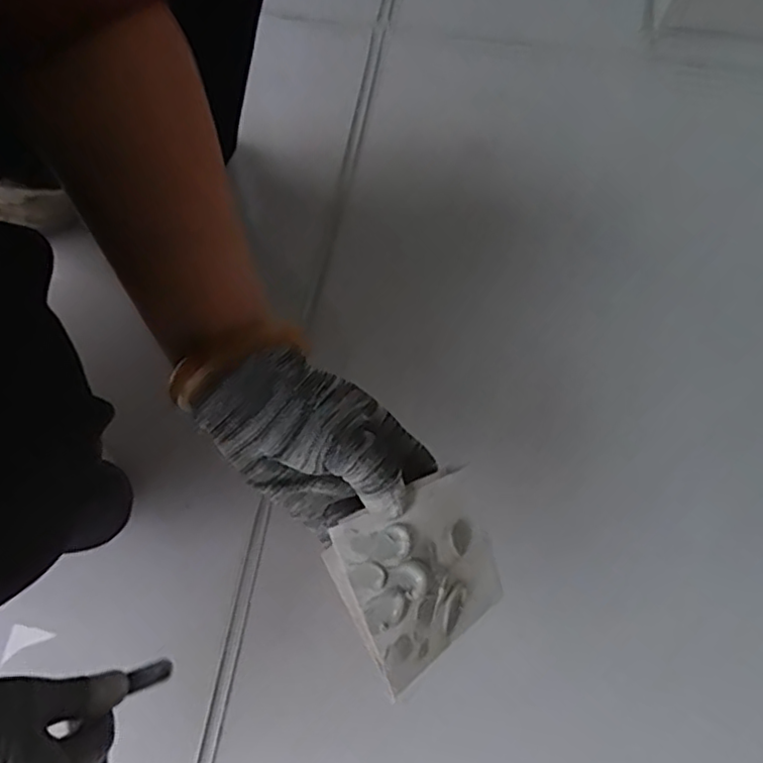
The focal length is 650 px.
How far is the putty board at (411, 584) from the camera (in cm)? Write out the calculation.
Edges: (351, 515), (427, 669)
Physical size: about 8.7 cm
Size in pixels = sqrt((427 - 351)^2 + (669 - 515)^2) = 172 px
Distance = focal length * physical size / size in pixels = 650 * 8.7 / 172 = 32.9 cm
